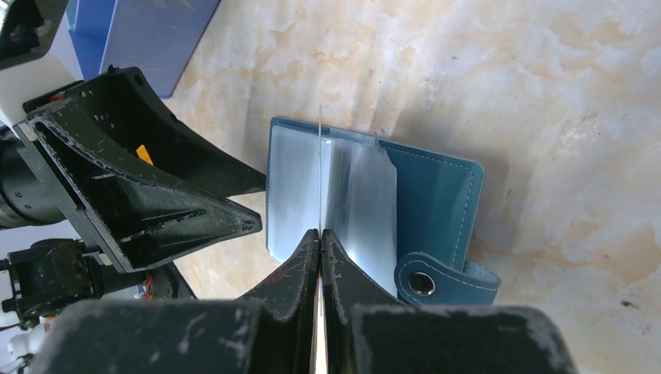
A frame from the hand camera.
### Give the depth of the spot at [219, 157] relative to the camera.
23.6 cm from the camera.

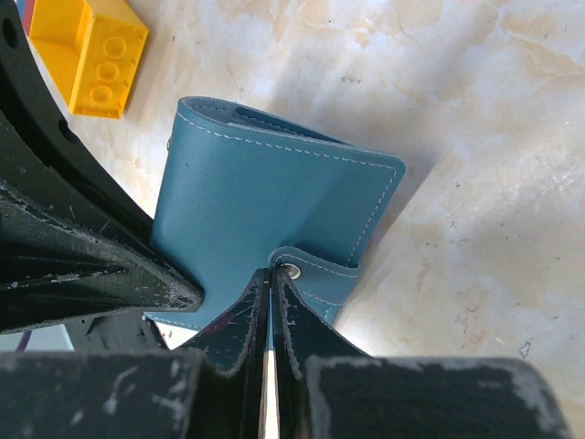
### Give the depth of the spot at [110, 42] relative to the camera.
22.6 cm from the camera.

